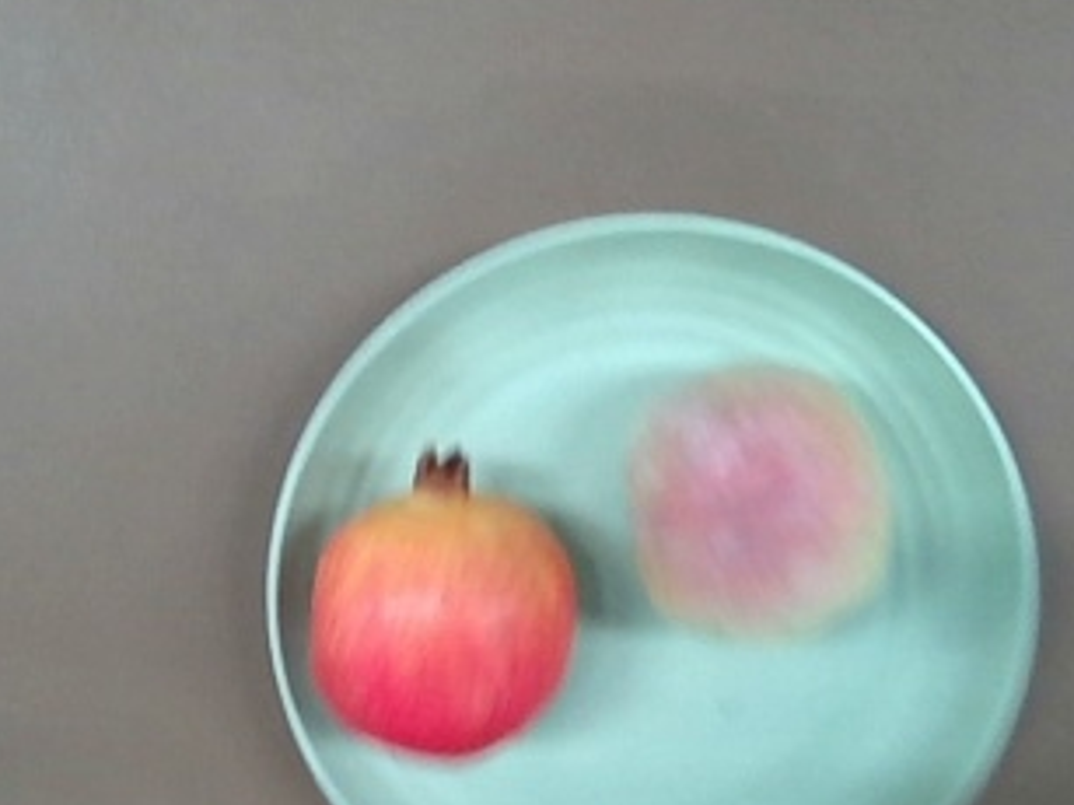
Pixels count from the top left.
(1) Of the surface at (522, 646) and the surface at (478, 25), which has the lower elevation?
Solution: The surface at (478, 25).
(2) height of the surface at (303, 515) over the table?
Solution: ~0.8 inches.
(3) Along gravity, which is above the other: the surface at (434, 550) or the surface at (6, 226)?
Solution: The surface at (434, 550).
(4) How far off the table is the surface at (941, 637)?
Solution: ~0.6 inches.
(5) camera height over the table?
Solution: ~16.5 inches.
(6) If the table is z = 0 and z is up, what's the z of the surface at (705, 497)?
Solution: ~2.6 inches.
